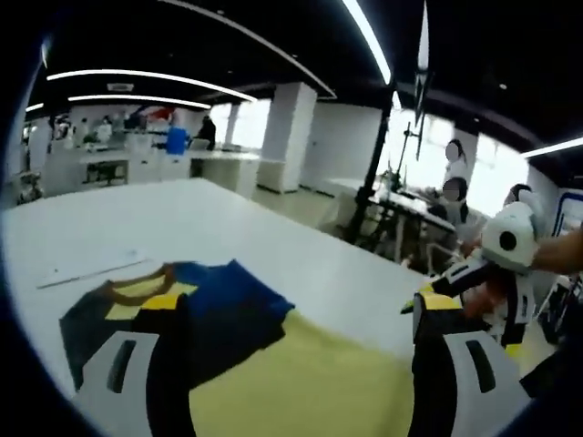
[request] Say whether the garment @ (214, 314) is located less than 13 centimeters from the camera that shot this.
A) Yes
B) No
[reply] B
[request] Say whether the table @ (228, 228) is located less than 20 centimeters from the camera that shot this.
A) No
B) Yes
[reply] A
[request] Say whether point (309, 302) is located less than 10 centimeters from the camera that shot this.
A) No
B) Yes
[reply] A
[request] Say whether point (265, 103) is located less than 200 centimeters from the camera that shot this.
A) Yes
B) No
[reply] B
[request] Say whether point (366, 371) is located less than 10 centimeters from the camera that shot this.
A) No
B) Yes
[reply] A
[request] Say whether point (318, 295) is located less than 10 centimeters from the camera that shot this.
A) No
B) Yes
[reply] A
